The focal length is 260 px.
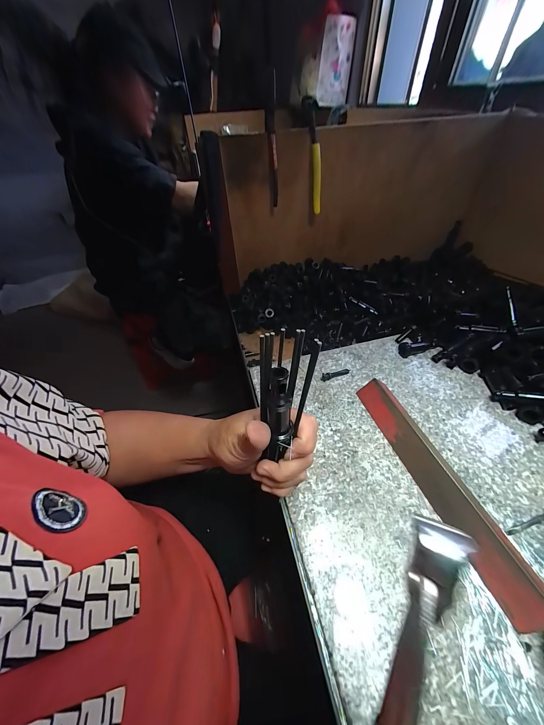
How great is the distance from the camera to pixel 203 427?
26.2 centimetres

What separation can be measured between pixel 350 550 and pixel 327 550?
23 mm

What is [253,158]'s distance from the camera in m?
0.456

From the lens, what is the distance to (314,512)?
0.916 ft

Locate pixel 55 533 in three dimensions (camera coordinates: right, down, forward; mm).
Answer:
(-145, 115, 171)

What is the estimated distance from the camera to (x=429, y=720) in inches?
7.30

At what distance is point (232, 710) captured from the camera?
25.7 cm

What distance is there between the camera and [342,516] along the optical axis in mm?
275

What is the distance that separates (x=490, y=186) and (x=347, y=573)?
817 mm

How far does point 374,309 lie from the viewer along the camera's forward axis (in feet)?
1.696

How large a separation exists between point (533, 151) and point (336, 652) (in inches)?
34.57

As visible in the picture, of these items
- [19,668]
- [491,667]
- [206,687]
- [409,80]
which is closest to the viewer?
[19,668]

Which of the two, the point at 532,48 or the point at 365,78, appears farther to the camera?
the point at 365,78

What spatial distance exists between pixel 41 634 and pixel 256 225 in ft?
1.926

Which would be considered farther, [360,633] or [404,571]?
[404,571]

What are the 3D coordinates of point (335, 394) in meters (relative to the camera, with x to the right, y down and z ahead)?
(0.096, 0.049, 0.387)

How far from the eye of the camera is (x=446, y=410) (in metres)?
0.361

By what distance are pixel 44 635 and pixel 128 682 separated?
6.8cm

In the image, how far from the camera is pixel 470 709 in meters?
0.187

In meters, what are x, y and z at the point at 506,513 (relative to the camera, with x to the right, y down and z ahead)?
(0.249, 0.161, 0.272)

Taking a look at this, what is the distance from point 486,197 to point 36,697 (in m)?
0.961

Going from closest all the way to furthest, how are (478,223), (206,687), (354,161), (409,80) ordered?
1. (206,687)
2. (354,161)
3. (478,223)
4. (409,80)

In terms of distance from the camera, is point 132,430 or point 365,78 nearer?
point 132,430
